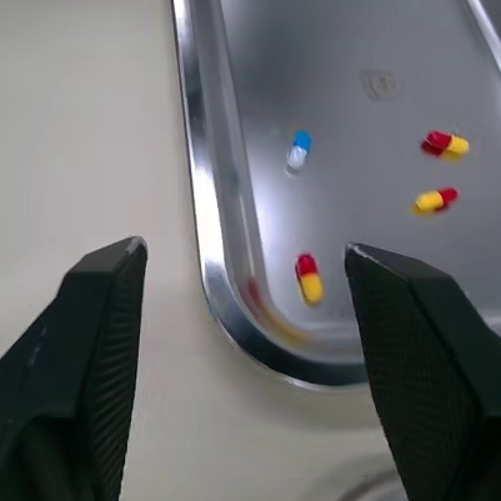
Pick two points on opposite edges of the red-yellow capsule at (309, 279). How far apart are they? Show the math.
True span ≈ 2.3 cm
Edge pixels: (302, 255), (317, 304)
Apparent span = √((317 − 302)² + (304 − 255)²) = 51 px
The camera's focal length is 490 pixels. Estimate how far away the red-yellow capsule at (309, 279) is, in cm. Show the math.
Distance from the camera = focal length × true span ÷ apparent span = 490 × 2.3 ÷ 51 = 22.1 cm
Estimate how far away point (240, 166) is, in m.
0.238
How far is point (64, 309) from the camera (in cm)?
7.1
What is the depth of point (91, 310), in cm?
7.1
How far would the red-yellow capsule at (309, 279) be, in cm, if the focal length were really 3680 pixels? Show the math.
Distance from the camera = focal length × true span ÷ apparent span = 3680 × 2.3 ÷ 51 = 166.0 cm
